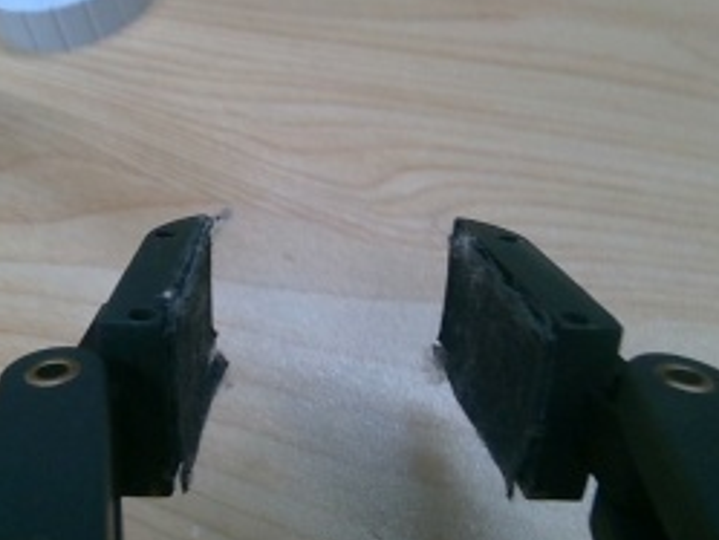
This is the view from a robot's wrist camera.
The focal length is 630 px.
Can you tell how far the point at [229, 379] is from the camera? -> Roughly 13.1 centimetres
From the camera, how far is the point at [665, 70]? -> Roughly 18.4 centimetres
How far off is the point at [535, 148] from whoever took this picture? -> Roughly 16.8 centimetres
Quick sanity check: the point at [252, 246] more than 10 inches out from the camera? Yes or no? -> No
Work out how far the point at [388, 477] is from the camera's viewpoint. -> Roughly 12.1 centimetres
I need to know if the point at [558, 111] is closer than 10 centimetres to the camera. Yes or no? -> No
